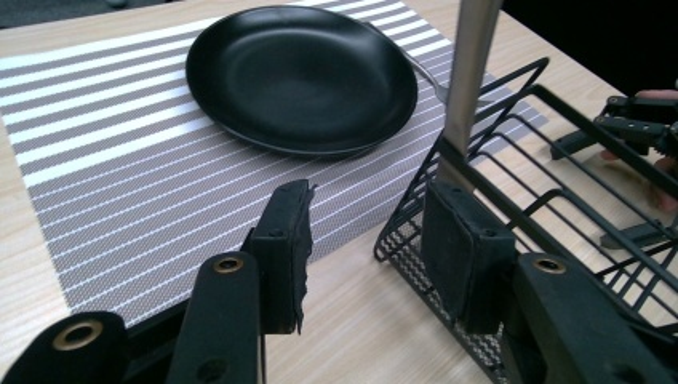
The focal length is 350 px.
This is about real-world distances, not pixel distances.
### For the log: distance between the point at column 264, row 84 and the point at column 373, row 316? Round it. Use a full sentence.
Going straight from the point at column 264, row 84 to the point at column 373, row 316 covers 0.23 m.

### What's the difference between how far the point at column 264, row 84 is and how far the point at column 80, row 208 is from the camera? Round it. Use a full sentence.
From the camera, the point at column 264, row 84 is more distant than the point at column 80, row 208 by 0.09 m.

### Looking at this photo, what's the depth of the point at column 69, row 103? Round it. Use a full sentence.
The point at column 69, row 103 is at a depth of 0.29 m.

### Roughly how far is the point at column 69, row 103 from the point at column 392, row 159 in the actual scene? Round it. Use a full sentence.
Taking depth into account, the point at column 69, row 103 and the point at column 392, row 159 are 0.28 m apart.

